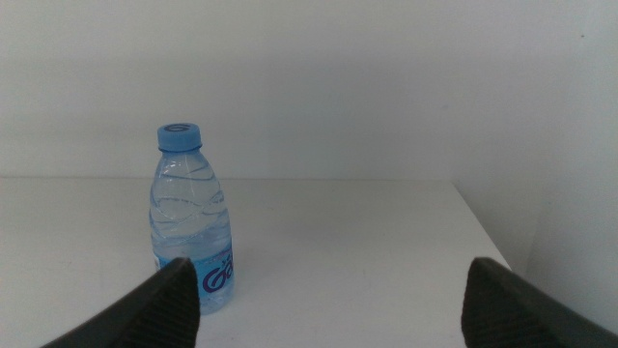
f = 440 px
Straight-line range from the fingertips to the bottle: 9.6 inches.
